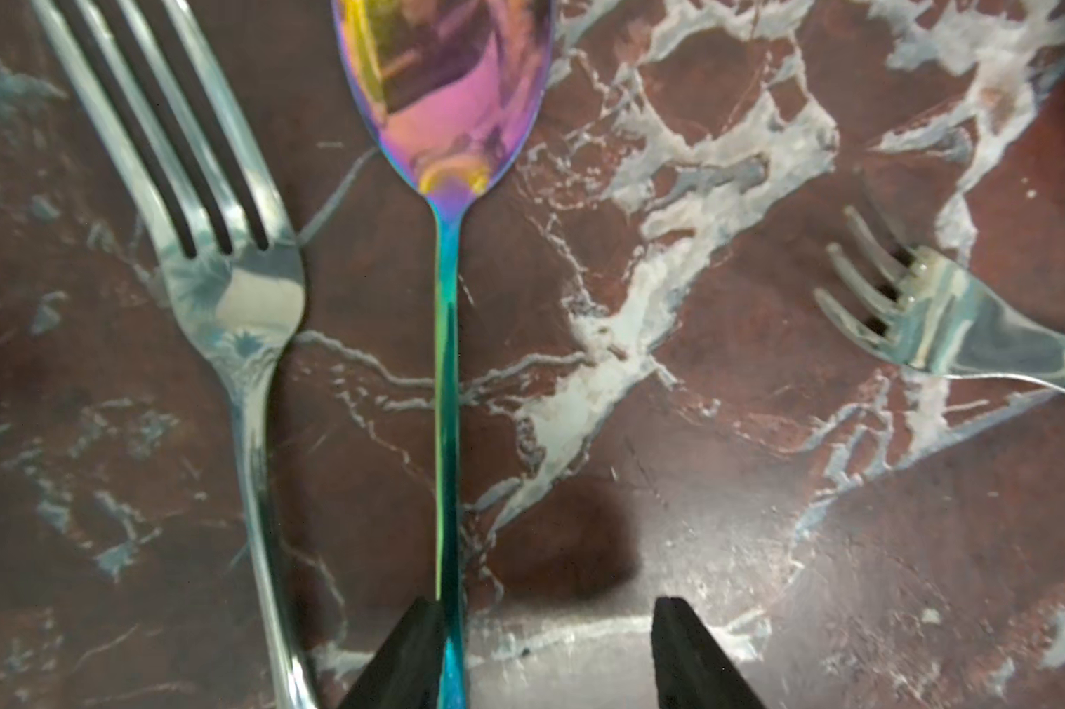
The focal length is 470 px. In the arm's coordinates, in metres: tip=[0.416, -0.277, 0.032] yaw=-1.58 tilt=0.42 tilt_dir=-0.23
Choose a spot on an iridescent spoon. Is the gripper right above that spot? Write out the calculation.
Iridescent spoon: at (442, 0)
Where the gripper would land: (542, 583)
Gap right in the picture ≈ -0.018 m
Gap up in the picture ≈ 0.109 m
Picture right, in the arm's axes = (cos(yaw), sin(yaw)) = (cos(-1.58), sin(-1.58)) = (-0.009, -1.000)
Picture up, in the arm's axes = (-sin(yaw), cos(yaw)) = (1.000, -0.009)
Move = gap right × picture right + gap up × picture up = -0.018 × (-0.009, -1.000) + 0.109 × (1.000, -0.009) = (0.109, 0.017) m
Target = tip + move = (0.416, -0.277) + (0.109, 0.017) = (0.525, -0.260) m
Length of the move = √(0.109² + 0.017²) = 0.110 m
Lined up (within 0.02 m)? 0.110 ≥ 0.02, so no
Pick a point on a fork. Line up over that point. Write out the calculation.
Fork: at (952, 333)
Where the gripper would land: (542, 583)
Gap right in the picture ≈ 0.094 m
Gap up in the picture ≈ 0.053 m
Picture right, in the arm's axes = (cos(yaw), sin(yaw)) = (cos(-1.58), sin(-1.58)) = (-0.009, -1.000)
Picture up, in the arm's axes = (-sin(yaw), cos(yaw)) = (1.000, -0.009)
Move = gap right × picture right + gap up × picture up = 0.094 × (-0.009, -1.000) + 0.053 × (1.000, -0.009) = (0.052, -0.094) m
Target = tip + move = (0.416, -0.277) + (0.052, -0.094) = (0.468, -0.371) m
Length of the move = √(0.052² + (-0.094)²) = 0.107 m
Already lined up (within 0.02 m)? 0.107 ≥ 0.02, so no
